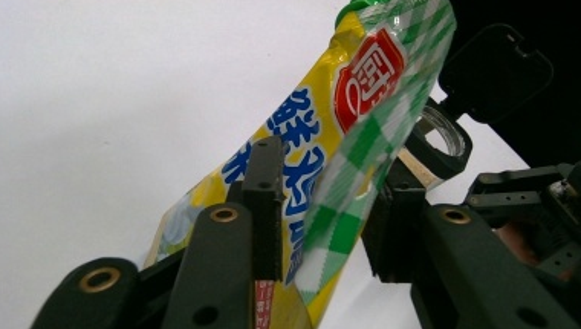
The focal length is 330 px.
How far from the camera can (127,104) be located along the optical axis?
0.834 feet

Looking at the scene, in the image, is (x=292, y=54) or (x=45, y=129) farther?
(x=292, y=54)

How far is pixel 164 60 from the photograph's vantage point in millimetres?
296

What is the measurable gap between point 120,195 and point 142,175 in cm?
2.1

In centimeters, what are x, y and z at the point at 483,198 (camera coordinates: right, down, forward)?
(14.4, 2.5, 24.8)

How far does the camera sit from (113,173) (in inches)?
8.74

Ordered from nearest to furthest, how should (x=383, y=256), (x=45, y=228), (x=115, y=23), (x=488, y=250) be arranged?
(x=488, y=250)
(x=383, y=256)
(x=45, y=228)
(x=115, y=23)

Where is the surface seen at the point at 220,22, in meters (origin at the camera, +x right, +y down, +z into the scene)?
(-0.077, -0.158, 0.363)

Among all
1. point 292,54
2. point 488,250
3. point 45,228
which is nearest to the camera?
point 488,250

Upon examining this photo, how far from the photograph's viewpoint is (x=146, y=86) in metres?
0.271

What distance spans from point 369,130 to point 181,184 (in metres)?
0.184

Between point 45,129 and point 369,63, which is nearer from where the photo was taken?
point 369,63

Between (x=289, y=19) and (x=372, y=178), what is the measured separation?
39.7 centimetres

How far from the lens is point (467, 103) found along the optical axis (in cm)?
32.1

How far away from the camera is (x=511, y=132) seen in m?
1.087

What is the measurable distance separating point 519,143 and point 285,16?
1.016 m

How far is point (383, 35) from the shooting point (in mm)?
92

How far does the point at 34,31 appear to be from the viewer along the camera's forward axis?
249 mm

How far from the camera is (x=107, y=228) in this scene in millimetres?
203

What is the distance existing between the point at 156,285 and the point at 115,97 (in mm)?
229

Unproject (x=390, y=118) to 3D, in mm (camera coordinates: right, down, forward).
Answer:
(27, -13, 91)

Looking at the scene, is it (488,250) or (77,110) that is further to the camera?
(77,110)

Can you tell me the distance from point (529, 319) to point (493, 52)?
311 millimetres
